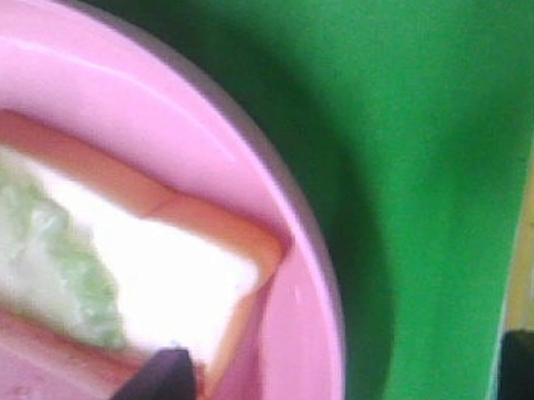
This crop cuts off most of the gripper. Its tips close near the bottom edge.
Before grasping the round pink plate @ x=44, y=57, does the gripper need to go left? (Y/N)
Y.
What advance is still needed to bring the fingertips level with the round pink plate? (in mm)
Depth-wise, along the approach, the round pink plate lies in front of the fingers by 131mm.
